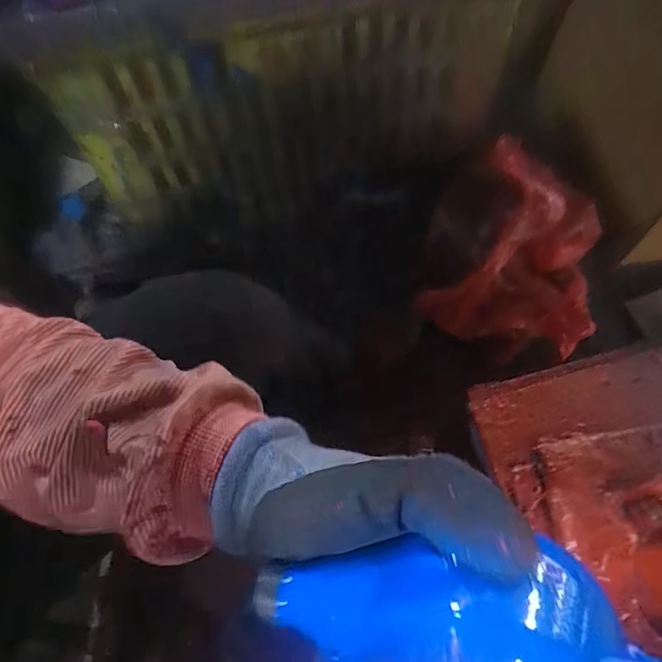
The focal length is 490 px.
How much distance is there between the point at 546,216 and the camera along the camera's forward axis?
20.80 inches

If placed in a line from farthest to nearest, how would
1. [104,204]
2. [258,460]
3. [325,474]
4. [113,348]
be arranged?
[104,204]
[113,348]
[258,460]
[325,474]

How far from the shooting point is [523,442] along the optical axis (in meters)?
0.443

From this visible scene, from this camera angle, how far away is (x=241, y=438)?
0.219 metres

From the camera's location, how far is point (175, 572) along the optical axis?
63.5 centimetres

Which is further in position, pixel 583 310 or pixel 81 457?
pixel 583 310

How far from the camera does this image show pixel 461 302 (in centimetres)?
56.5

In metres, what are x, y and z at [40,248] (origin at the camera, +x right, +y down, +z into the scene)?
(-0.451, -0.128, 0.768)

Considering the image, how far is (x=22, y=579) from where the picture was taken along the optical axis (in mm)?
389

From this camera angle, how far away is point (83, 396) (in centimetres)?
25.2

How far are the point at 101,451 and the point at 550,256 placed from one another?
1.866 ft

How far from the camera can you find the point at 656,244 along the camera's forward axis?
2.489ft

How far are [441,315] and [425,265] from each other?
81 millimetres

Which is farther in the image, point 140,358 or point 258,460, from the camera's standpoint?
point 140,358

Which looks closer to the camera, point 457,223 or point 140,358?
point 140,358

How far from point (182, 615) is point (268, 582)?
1.696 feet

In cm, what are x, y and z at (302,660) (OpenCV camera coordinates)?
(-3.3, 39.1, 58.7)

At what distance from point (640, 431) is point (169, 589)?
568 millimetres

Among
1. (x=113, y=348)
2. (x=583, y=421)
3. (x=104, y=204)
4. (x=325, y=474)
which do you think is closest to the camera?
(x=325, y=474)

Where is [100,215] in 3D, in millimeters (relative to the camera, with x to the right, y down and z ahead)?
(-347, -174, 744)

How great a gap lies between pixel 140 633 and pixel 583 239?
0.750 meters

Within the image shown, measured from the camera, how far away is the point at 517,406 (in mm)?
454

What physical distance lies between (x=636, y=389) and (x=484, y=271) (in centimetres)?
18.2
